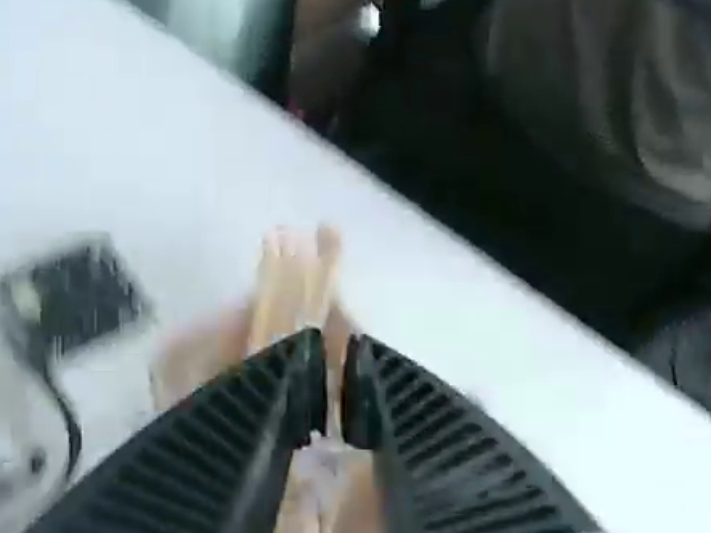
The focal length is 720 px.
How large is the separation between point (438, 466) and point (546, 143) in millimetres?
658

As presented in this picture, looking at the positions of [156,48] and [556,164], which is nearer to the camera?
[156,48]

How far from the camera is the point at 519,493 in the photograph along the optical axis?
9.1 cm

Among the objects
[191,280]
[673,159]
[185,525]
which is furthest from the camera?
[673,159]

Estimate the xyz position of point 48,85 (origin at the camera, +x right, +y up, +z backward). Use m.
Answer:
(-0.198, 0.117, -0.466)

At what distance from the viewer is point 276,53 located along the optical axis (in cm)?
133.3

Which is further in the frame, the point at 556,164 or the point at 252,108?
the point at 556,164

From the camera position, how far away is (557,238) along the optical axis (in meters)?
0.749

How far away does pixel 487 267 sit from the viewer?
1.614 ft

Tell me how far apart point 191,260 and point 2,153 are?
0.129 metres

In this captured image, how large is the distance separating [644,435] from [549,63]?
366mm

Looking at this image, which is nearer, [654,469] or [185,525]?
[185,525]

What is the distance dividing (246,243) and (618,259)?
43.6cm

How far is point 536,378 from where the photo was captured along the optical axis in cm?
45.5

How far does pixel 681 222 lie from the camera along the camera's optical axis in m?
0.677

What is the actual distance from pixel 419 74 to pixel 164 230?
412 mm

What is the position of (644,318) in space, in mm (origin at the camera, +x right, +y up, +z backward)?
(298, -53, -748)

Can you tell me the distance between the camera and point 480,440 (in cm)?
10.0

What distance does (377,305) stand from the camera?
449mm

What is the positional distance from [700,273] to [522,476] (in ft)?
2.185

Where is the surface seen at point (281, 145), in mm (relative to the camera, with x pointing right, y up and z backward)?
(-51, 84, -497)

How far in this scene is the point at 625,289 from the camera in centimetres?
74.4

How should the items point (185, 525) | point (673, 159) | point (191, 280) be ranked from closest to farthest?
point (185, 525), point (191, 280), point (673, 159)
